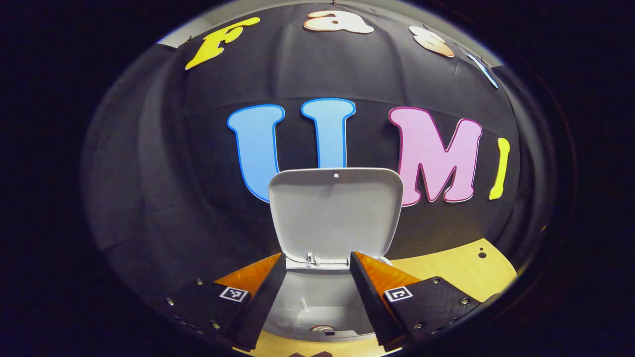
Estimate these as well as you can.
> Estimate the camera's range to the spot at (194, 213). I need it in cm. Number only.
50.5
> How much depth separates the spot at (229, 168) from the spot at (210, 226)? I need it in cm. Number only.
11.2
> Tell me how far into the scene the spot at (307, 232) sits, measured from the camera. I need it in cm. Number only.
25.7
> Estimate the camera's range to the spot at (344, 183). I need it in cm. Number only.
22.1
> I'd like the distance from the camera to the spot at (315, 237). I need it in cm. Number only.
25.8
